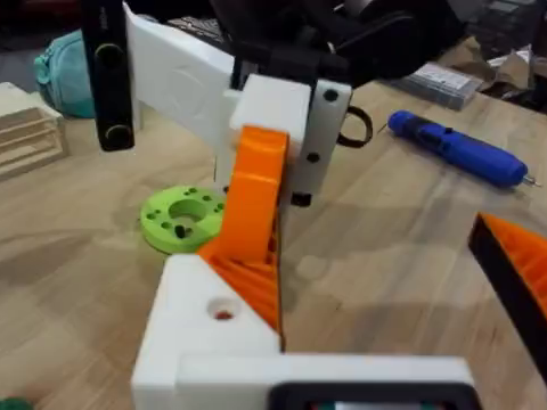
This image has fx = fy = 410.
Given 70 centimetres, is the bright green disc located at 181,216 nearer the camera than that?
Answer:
yes
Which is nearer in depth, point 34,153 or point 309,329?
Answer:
point 309,329
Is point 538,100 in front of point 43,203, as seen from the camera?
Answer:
no
